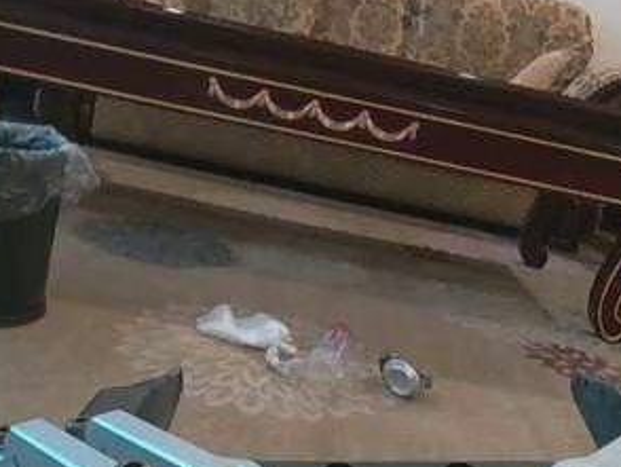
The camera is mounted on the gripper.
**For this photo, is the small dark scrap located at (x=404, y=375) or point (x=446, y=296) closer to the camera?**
Going with the small dark scrap located at (x=404, y=375).

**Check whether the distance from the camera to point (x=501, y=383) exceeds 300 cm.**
Nope.

